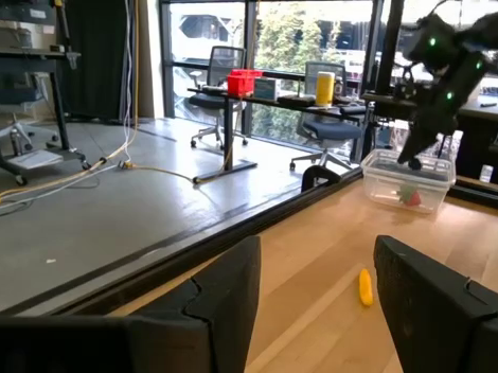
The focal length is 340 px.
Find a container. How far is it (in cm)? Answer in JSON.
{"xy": [402, 187], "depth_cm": 61.2}
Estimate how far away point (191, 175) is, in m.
3.10
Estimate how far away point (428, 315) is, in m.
0.07
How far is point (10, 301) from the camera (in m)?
1.48
